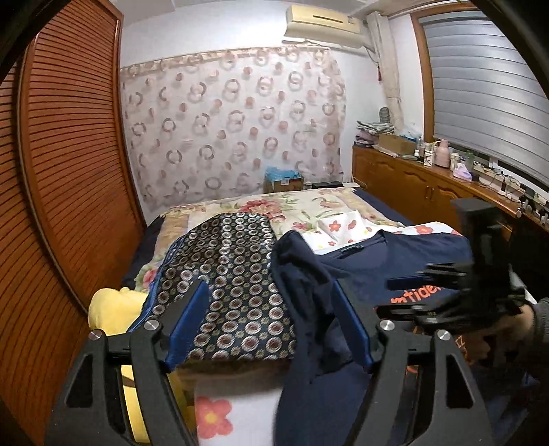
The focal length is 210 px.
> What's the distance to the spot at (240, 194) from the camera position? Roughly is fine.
206cm
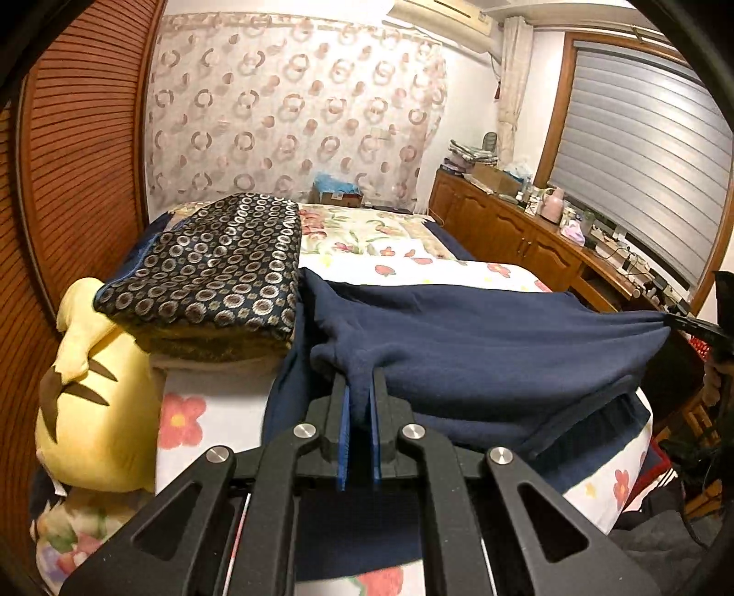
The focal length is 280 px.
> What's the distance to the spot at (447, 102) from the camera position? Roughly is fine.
173cm
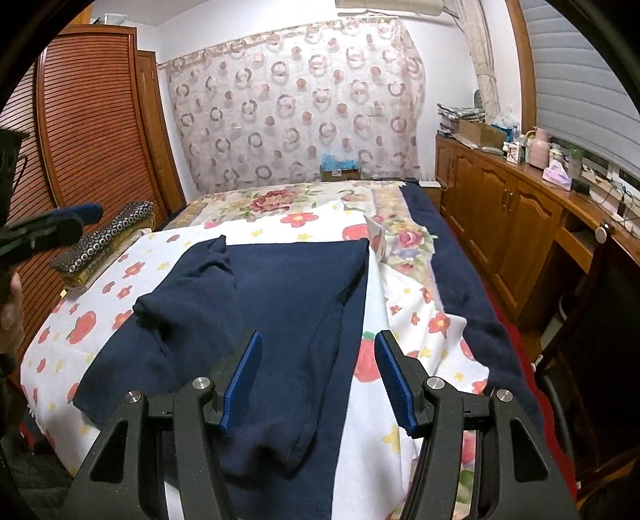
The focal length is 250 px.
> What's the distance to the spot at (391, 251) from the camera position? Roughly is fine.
77cm
